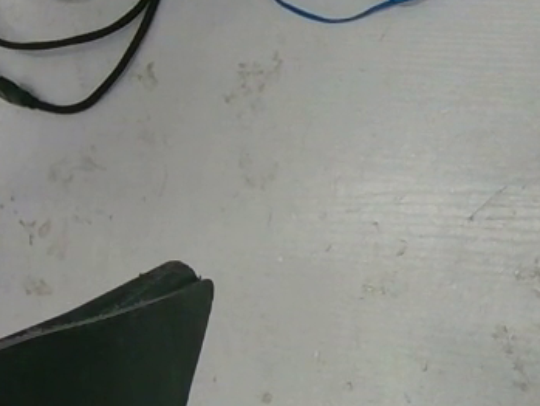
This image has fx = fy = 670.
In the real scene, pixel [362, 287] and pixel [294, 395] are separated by 6.1 cm, point to point.
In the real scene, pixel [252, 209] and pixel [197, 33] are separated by 10.5 cm, point to point.
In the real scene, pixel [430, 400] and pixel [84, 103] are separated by 25.6 cm, point to point.
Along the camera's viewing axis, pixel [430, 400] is 28.9 cm out.
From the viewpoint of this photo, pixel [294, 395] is 32.3 cm away.
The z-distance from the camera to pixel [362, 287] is 31.2 cm.
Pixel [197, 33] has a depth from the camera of 37.9 cm.
